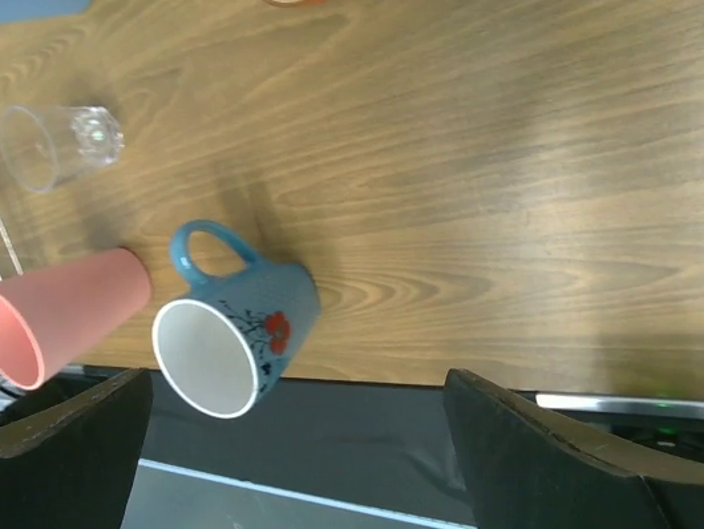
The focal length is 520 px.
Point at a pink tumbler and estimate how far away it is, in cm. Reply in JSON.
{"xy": [33, 320], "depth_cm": 37.0}
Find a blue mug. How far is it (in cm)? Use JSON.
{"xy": [237, 323], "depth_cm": 29.4}
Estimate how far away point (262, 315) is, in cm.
31.4
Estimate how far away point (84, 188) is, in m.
0.477
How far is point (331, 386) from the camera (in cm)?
41.4
